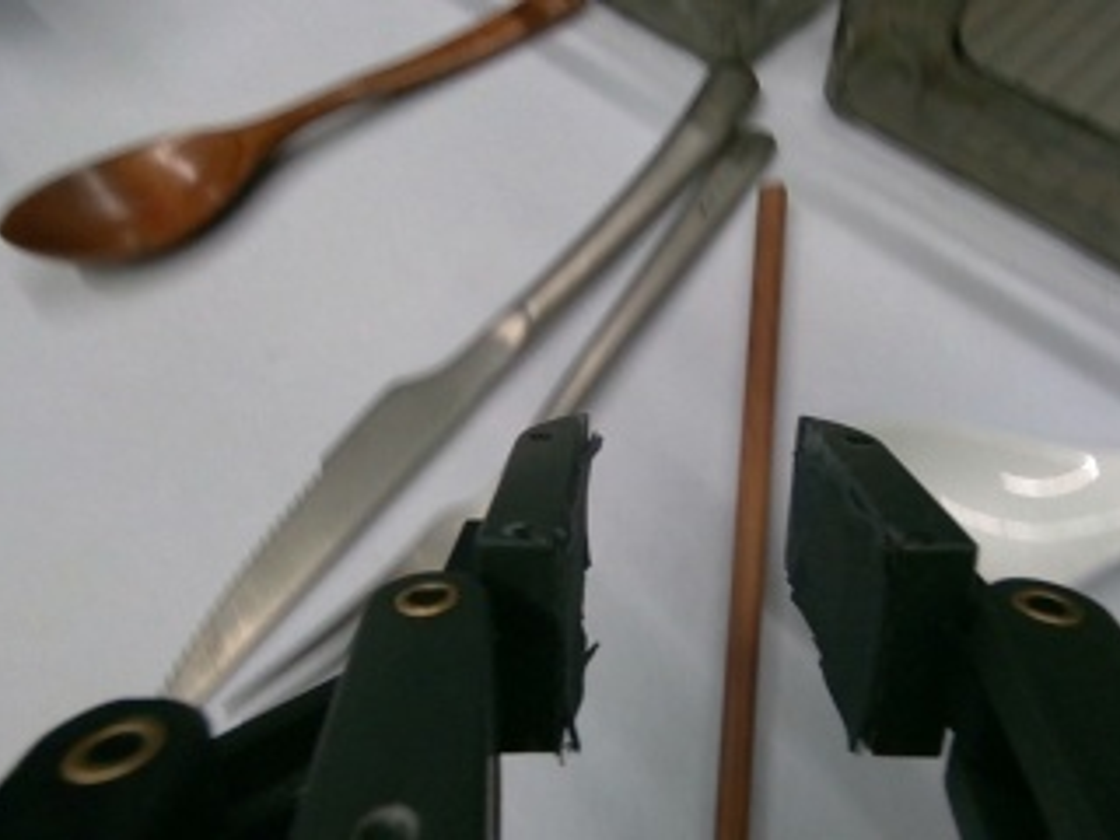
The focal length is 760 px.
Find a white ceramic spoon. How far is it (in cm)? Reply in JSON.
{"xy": [1100, 481], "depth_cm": 15.0}
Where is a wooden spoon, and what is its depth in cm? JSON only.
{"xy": [152, 187], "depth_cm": 21.8}
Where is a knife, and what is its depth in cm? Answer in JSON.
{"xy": [453, 421], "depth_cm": 17.9}
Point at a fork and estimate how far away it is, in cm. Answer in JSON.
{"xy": [645, 292], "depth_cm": 19.0}
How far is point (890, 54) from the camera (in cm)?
18.9
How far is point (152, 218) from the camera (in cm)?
21.1
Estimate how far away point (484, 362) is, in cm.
18.6
